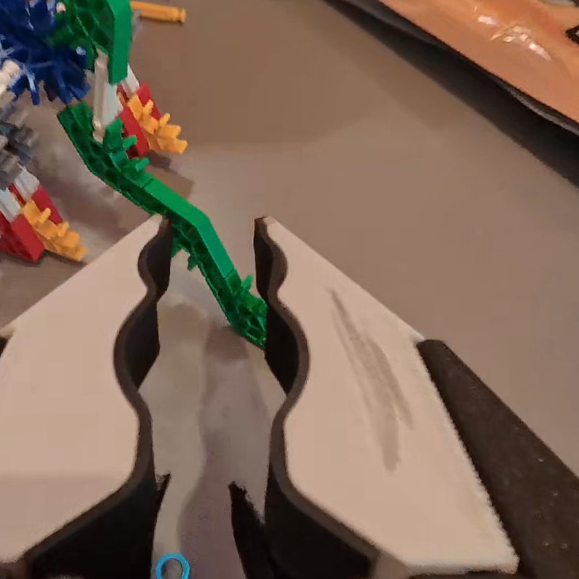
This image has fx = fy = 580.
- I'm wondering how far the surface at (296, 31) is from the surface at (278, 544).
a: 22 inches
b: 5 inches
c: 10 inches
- c
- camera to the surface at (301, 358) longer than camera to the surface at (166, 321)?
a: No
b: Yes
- a
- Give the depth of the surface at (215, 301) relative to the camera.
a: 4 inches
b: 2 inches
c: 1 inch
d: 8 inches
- d
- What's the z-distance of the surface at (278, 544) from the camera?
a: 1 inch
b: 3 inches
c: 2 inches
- b
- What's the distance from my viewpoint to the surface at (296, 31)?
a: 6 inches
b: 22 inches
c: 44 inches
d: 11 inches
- d
